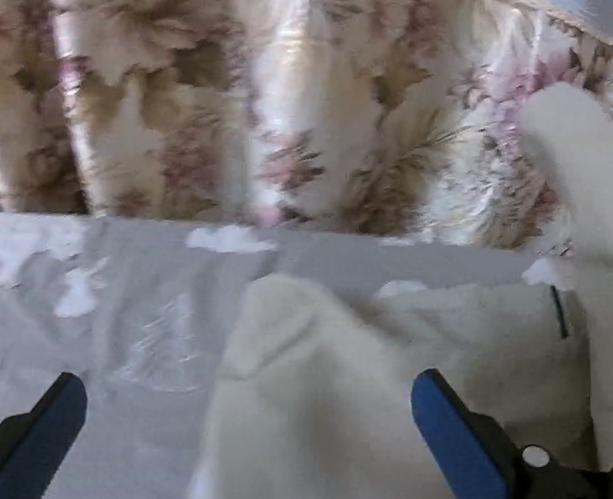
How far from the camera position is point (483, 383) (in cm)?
23.2

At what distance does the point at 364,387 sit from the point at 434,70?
0.326 metres

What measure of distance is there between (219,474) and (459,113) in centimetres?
40.9

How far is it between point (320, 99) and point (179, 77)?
16.7 cm

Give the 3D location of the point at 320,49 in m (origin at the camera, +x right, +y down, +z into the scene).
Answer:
(0.014, -0.143, 0.260)

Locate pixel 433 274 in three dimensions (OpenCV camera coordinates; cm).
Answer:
(11.3, 2.1, 33.8)

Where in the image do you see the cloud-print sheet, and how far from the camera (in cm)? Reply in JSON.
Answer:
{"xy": [118, 323], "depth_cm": 25.9}

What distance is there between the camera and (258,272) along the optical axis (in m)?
0.313

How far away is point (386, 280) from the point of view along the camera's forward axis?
32.6 cm

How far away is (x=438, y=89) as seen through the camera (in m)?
0.391

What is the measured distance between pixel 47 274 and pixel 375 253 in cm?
28.7

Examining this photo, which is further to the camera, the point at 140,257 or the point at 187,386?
the point at 140,257

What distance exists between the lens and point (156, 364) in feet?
0.790

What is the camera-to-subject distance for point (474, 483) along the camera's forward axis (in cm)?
7.2

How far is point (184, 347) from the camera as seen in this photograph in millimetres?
255

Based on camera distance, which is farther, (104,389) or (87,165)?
(87,165)

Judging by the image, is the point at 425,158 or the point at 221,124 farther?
the point at 425,158

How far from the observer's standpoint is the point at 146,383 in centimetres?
22.9
